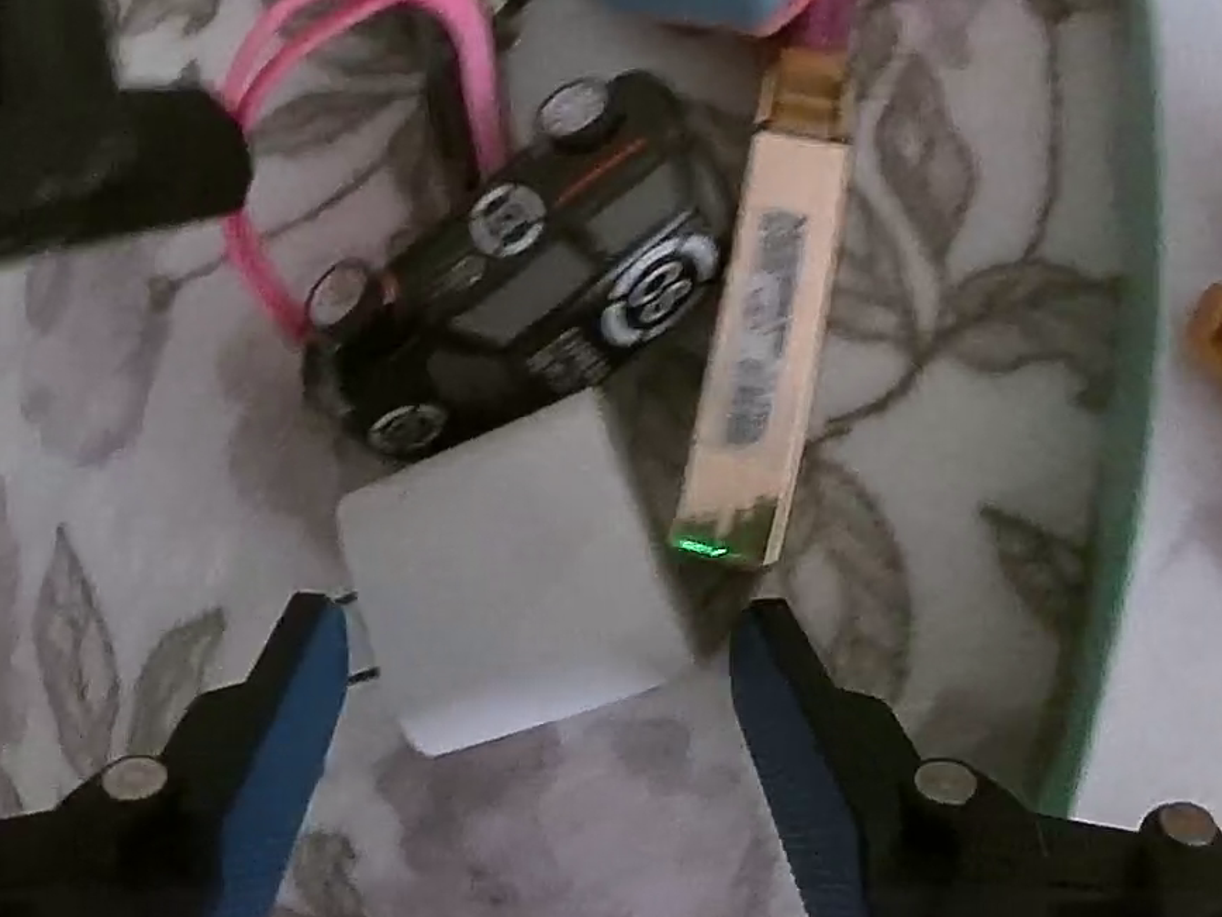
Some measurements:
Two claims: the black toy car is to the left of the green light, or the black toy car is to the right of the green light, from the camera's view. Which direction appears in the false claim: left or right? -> right
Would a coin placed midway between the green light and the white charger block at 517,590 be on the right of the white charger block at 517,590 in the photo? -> yes
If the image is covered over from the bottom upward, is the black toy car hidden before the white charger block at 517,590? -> no
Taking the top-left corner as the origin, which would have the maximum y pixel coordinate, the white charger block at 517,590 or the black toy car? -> the white charger block
